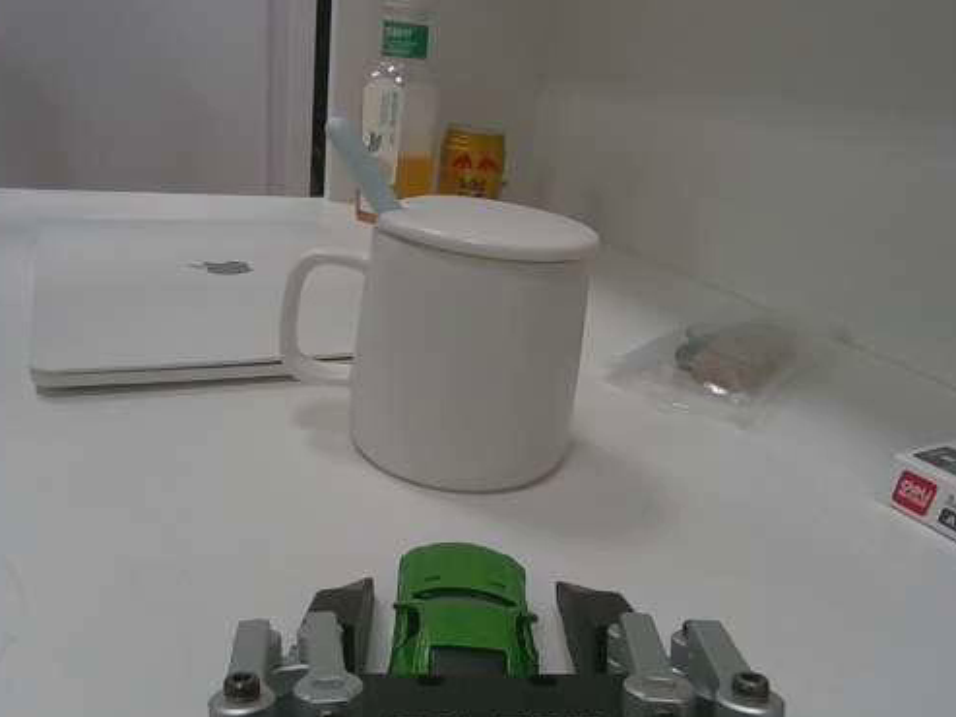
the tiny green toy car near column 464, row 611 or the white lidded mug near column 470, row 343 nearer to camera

The tiny green toy car.

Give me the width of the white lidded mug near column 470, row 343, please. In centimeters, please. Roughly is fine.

About 12cm.

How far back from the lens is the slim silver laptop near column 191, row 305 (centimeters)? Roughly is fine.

About 42cm.

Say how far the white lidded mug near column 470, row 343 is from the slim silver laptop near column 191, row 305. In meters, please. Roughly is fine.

About 0.22m.

